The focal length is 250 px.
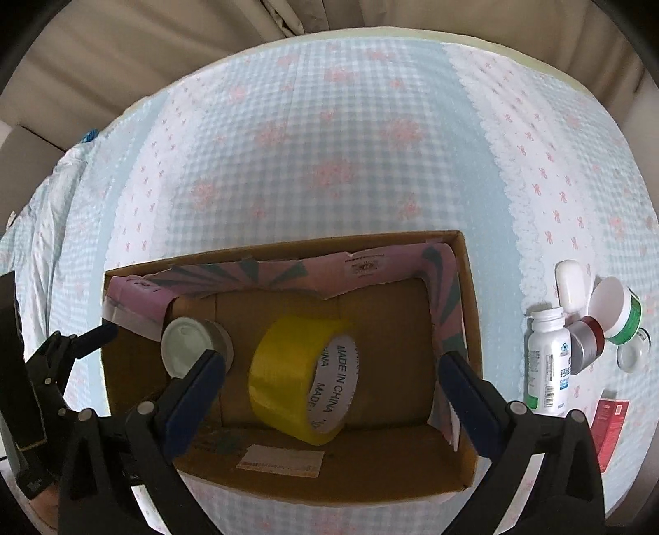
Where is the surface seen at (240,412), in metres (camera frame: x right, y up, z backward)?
(-0.090, -0.133, -0.219)

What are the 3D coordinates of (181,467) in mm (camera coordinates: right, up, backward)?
(-120, -151, -136)

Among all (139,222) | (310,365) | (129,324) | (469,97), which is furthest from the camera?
(139,222)

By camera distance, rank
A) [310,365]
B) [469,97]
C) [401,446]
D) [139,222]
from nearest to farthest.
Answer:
[310,365]
[401,446]
[469,97]
[139,222]

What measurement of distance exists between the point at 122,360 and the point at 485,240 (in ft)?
1.270

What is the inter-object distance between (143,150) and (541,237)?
2.136 feet

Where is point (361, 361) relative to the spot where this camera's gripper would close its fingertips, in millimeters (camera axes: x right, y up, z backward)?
(26, -34, -83)

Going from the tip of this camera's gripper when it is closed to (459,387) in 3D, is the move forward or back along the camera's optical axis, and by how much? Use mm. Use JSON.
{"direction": "back", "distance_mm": 43}

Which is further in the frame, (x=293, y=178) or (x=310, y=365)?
(x=293, y=178)

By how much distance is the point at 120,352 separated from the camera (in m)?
0.184

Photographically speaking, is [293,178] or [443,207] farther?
[293,178]

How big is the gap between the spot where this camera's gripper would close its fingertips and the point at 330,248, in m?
0.059

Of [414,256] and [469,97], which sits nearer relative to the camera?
[414,256]

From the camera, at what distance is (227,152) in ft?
0.956

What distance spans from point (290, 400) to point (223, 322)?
13.5 centimetres

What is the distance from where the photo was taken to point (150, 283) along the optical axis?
0.196 m

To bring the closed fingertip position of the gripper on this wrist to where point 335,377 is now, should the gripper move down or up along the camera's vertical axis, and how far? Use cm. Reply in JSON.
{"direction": "down", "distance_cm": 4.0}

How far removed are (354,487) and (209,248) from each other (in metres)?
0.271

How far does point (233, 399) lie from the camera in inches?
8.78

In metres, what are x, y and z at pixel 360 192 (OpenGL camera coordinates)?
(0.031, 0.089, -0.246)

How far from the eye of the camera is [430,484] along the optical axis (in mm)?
112

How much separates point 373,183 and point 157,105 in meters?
0.565

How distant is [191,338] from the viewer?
0.677 feet

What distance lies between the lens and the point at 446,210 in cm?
22.7

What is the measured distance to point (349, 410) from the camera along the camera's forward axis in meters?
0.206

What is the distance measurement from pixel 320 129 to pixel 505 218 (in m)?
0.236

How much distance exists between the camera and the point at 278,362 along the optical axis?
150 mm
